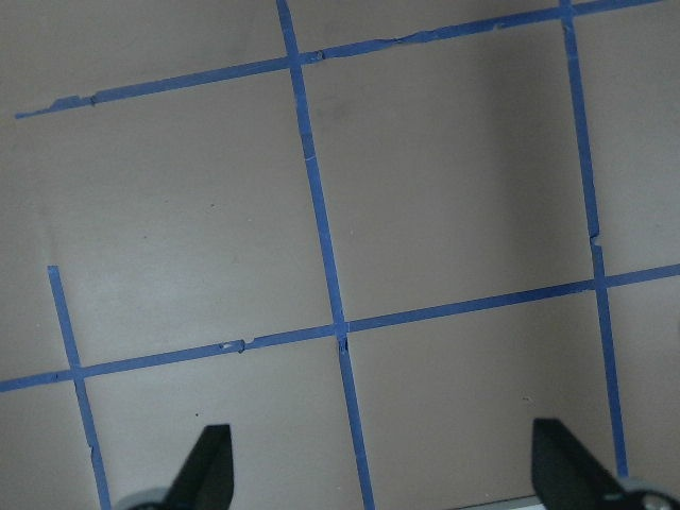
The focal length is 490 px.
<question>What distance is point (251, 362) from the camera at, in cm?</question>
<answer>45.6 cm</answer>
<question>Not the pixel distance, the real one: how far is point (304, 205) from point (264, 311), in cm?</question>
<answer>10.4 cm</answer>
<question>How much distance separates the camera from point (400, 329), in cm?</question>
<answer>45.3 cm</answer>
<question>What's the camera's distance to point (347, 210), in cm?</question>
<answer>44.2 cm</answer>
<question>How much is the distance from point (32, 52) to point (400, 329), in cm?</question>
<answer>40.7 cm</answer>
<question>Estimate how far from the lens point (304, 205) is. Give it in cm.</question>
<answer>44.1 cm</answer>
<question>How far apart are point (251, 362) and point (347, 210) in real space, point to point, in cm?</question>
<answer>16.6 cm</answer>
